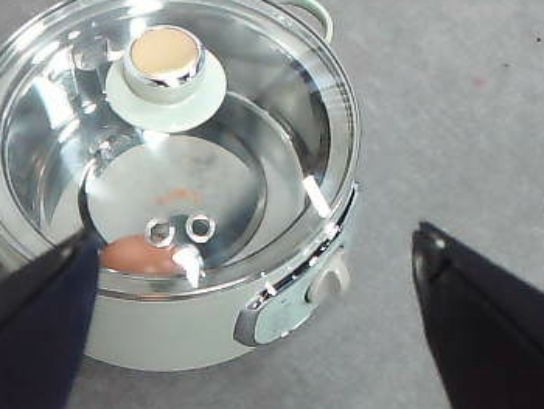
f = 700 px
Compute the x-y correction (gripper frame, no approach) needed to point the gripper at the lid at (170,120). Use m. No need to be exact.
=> Left by 0.05 m / down by 0.07 m
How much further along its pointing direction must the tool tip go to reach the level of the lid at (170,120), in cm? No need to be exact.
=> 25 cm
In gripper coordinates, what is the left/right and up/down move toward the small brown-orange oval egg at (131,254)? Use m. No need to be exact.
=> Left by 0.07 m / down by 0.16 m
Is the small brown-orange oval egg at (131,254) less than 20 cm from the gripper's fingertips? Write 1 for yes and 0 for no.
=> 0
